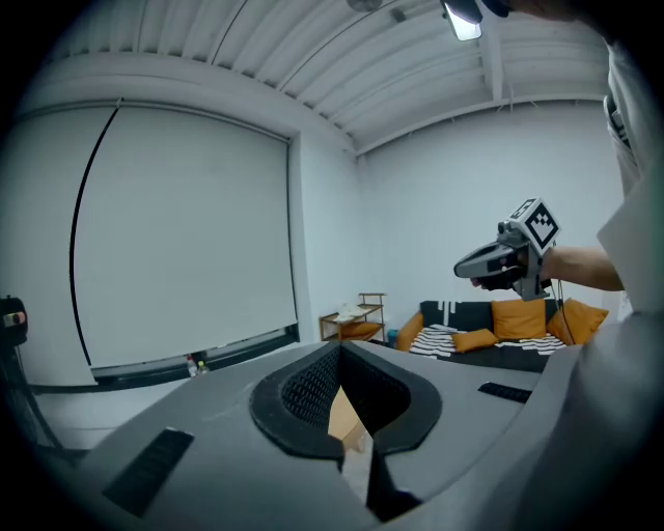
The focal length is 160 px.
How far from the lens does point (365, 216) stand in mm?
2067

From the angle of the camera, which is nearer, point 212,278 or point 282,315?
point 212,278

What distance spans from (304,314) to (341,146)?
205.6cm

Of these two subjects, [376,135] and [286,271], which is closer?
[286,271]

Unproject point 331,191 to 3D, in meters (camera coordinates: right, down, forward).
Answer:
(-0.058, -0.794, 1.600)

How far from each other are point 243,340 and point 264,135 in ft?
6.53

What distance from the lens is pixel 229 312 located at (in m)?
1.01

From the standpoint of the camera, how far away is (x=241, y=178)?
1.10 meters

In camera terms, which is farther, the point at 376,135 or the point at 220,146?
the point at 376,135

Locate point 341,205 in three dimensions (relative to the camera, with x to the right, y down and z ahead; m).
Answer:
(0.056, -0.667, 1.708)

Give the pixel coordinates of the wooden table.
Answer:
(343, 421)

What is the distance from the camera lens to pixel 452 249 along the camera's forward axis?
1.43 metres

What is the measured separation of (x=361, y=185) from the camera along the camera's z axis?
2034 mm

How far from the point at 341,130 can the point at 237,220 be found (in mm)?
1731

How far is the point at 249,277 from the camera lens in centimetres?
114.6

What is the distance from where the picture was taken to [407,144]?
160.4cm

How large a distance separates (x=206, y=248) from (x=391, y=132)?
2274 millimetres

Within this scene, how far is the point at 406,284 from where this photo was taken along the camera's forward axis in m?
1.78
